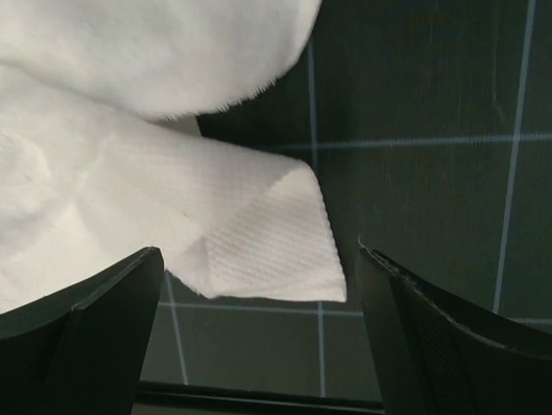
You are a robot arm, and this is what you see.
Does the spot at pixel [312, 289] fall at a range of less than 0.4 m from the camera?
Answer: Yes.
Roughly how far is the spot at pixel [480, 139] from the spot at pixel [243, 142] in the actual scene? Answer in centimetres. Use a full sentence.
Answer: Taking depth into account, the spot at pixel [480, 139] and the spot at pixel [243, 142] are 13 cm apart.
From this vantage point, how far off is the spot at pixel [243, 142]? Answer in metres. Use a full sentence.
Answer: The depth of the spot at pixel [243, 142] is 0.24 m.
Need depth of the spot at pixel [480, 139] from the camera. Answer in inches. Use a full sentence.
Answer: The z-distance from the camera to the spot at pixel [480, 139] is 8 in.
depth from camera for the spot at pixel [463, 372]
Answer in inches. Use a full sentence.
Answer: The distance between the lens and the spot at pixel [463, 372] is 3 in.
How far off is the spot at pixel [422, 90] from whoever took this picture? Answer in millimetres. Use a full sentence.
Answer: Relative to the camera, the spot at pixel [422, 90] sits at a depth of 213 mm.
